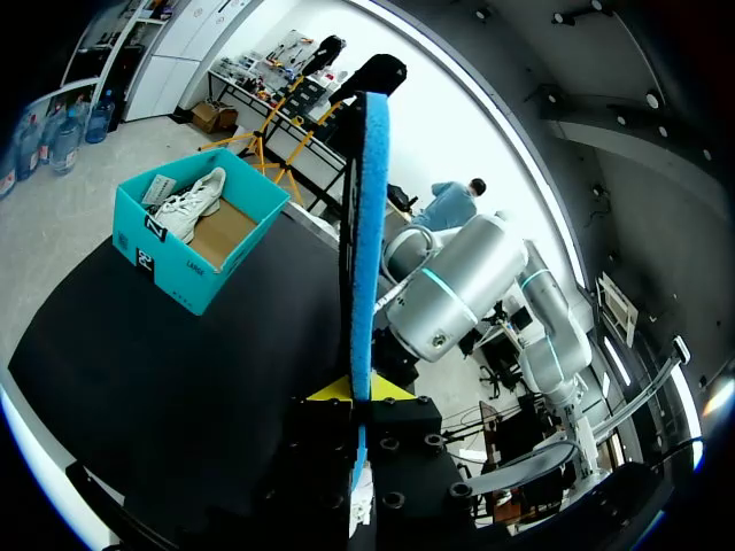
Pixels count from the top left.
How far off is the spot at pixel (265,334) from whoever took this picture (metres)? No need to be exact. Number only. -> 0.5
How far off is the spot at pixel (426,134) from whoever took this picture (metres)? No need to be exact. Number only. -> 2.5
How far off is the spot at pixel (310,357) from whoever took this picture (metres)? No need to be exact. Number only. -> 0.6
